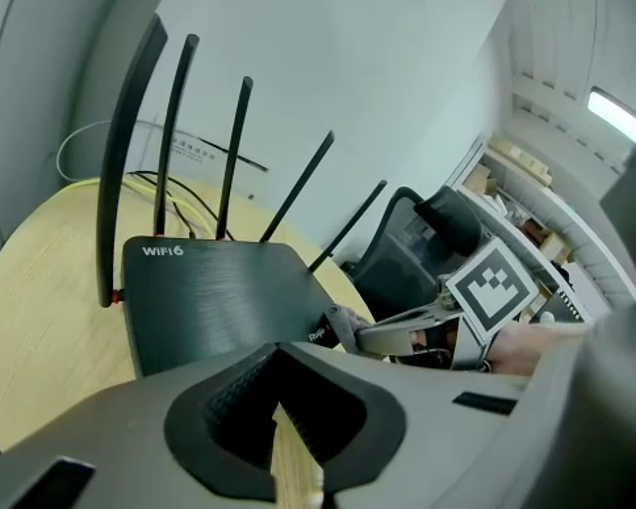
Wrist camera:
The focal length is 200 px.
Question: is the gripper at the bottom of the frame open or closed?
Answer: Open

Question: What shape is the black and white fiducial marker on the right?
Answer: It's a flat square, seen tilted at an angle.

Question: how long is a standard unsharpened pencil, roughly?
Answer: About 19 cm, or 7.5 inches.

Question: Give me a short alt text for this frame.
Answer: Wrist camera view of a table by a wall

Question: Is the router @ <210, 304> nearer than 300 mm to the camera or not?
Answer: yes

